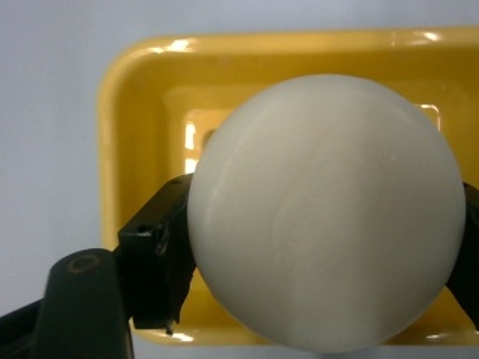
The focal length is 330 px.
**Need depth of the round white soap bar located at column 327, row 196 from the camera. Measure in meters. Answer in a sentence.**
The round white soap bar located at column 327, row 196 lies at roughly 0.06 meters from the camera.

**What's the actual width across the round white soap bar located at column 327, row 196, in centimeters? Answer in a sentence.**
The real-world width of the round white soap bar located at column 327, row 196 is close to 6 centimeters.

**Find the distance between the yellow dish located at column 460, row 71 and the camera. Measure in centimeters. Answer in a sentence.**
The yellow dish located at column 460, row 71 is at a depth of 10 centimeters.

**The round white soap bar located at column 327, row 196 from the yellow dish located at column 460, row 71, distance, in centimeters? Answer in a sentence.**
The Euclidean distance from the round white soap bar located at column 327, row 196 to the yellow dish located at column 460, row 71 measures 7 centimeters.

